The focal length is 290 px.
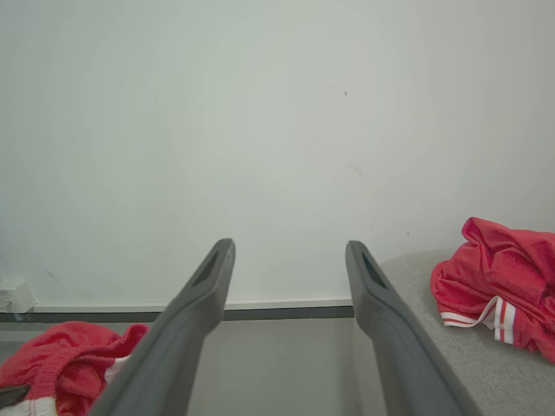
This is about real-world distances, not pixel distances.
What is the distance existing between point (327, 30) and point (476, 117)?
35.5 centimetres

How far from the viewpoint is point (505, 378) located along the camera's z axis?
21.7 centimetres

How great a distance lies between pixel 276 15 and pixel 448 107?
391 millimetres

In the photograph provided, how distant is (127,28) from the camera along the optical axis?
0.606 metres

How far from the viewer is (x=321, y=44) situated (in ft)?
1.877

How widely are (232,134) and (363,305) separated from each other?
0.615 metres

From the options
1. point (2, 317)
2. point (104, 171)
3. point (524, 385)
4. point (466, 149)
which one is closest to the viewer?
point (524, 385)

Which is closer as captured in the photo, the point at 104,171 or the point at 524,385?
the point at 524,385

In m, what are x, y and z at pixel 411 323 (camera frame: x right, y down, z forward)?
(0.034, 0.029, 0.067)

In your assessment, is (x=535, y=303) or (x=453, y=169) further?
(x=453, y=169)

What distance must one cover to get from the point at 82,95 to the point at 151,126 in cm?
16.6

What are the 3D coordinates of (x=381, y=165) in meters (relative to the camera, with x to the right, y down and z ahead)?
(0.235, -0.096, 0.633)

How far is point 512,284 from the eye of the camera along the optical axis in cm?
23.3

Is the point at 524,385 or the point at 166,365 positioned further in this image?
the point at 524,385

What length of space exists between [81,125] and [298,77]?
51.3 centimetres

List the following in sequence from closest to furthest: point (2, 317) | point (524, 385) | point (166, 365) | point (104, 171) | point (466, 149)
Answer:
point (166, 365) → point (524, 385) → point (466, 149) → point (104, 171) → point (2, 317)

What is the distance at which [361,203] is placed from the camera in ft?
2.191

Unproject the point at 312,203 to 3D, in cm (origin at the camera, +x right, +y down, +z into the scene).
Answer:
(8.4, -1.2, 68.2)

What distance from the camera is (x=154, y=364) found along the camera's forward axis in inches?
2.37

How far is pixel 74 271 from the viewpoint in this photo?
2.730 feet

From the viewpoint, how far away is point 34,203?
77.0 centimetres

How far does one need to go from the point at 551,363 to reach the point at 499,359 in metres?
0.040

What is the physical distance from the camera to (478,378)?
0.750 feet
